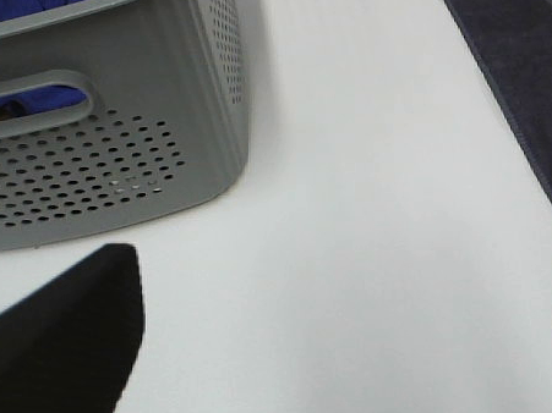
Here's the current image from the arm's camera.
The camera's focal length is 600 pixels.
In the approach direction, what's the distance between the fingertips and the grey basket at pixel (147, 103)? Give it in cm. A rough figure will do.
22 centimeters
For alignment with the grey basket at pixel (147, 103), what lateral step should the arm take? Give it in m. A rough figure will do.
Left 0.11 meters
